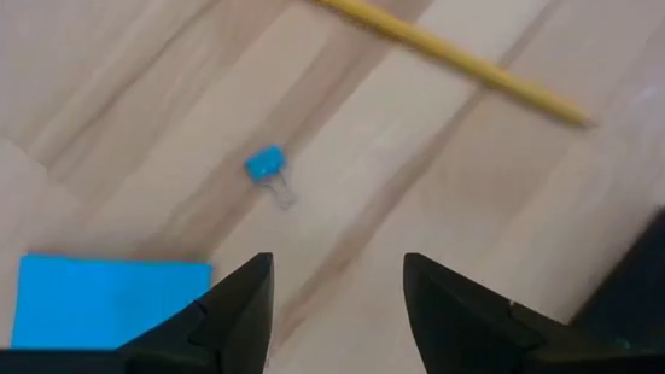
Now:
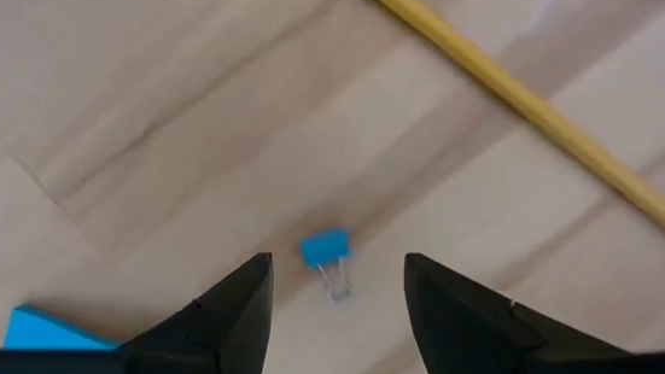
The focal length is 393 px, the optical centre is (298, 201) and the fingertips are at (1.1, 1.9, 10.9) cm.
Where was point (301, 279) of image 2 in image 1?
[253, 194]
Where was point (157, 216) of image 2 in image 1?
[126, 165]
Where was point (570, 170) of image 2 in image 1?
[444, 73]
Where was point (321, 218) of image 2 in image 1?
[257, 143]
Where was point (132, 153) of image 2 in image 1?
[99, 120]
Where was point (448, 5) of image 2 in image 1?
out of view
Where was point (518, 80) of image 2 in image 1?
[386, 11]
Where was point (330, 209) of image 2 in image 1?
[262, 134]
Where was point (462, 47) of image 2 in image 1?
out of view
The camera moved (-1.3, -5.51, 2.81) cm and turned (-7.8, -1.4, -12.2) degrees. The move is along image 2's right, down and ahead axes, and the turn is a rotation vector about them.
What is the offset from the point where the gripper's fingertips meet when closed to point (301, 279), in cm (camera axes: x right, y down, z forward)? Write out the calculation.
Same point in image 1: (253, 194)
Lens distortion: small
Without the rotation = (253, 194) rotated by (7.8, 1.4, 12.2) degrees = (270, 132)
Shift in y = 132 - 279 = -147 px
Pixels from centre = 132 - 201 = -69 px
Depth = (focal length × move down - pixels from centre × move ahead) / shift = (393 × (-5.51) - (-69) × 2.81) / (-147) = (-2165.43 - (-193.89)) / (-147) = -1971.54 / (-147) = 13.4 cm
Right of the camera = (x - centre x) × depth / focal length = (301 - 298) × 13.4 / 393 = 0.1 cm
Down from the camera = (y - centre y) × depth / focal length = (279 - 201) × 13.4 / 393 = 2.7 cm
From the fingertips = (right, down, depth) - fingertips = (0.1, 2.7, 13.4) - (1.1, 1.9, 10.9) = (-1.0, 0.8, 2.5) cm
Would closing now pinch that exact spot? no
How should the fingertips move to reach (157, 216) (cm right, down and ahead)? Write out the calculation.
Same point in image 1: (126, 165)
Lens distortion: small
Without the rotation = (126, 165) rotated by (7.8, 1.4, 12.2) degrees = (150, 75)
Shift in y = 75 - 216 = -141 px
Pixels from centre = 75 - 201 = -126 px
Depth = (focal length × move down - pixels from centre × move ahead) / shift = (393 × (-5.51) - (-126) × 2.81) / (-141) = (-2165.43 - (-354.06)) / (-141) = -1811.37 / (-141) = 12.8 cm
Right of the camera = (x - centre x) × depth / focal length = (157 - 298) × 12.8 / 393 = -4.6 cm
Down from the camera = (y - centre y) × depth / focal length = (216 - 201) × 12.8 / 393 = 0.5 cm
From the fingertips = (right, down, depth) - fingertips = (-4.6, 0.5, 12.8) - (1.1, 1.9, 10.9) = (-5.7, -1.4, 1.9) cm
Would closing now pinch that exact spot? no
